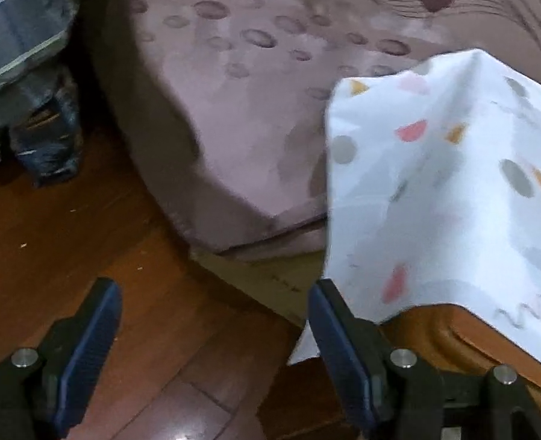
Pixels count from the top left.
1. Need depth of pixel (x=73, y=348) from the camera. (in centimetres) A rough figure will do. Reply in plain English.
Pixel (x=73, y=348) appears at a camera distance of 7 centimetres.
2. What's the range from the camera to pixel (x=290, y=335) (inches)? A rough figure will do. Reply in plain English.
Pixel (x=290, y=335) appears at a camera distance of 25 inches.
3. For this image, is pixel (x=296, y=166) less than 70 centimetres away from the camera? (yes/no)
yes
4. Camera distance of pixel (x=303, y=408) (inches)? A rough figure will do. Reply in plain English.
Measured from the camera, pixel (x=303, y=408) is 22 inches away.
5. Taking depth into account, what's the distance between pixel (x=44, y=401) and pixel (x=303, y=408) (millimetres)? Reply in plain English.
The vector from pixel (x=44, y=401) to pixel (x=303, y=408) has a length of 572 millimetres.
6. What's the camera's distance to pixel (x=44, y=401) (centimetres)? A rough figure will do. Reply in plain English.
The range from the camera to pixel (x=44, y=401) is 6 centimetres.
